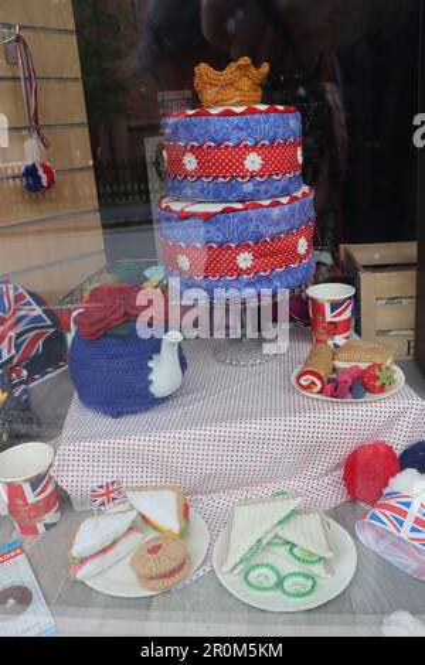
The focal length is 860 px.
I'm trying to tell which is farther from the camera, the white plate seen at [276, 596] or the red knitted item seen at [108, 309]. The red knitted item.
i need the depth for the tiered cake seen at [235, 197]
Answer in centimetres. 139.7cm.
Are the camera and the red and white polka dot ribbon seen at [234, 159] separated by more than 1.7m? No.
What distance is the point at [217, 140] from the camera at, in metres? 1.373m.
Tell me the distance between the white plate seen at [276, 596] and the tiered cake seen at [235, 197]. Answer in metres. 0.619m.
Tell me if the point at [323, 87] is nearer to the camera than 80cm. No.
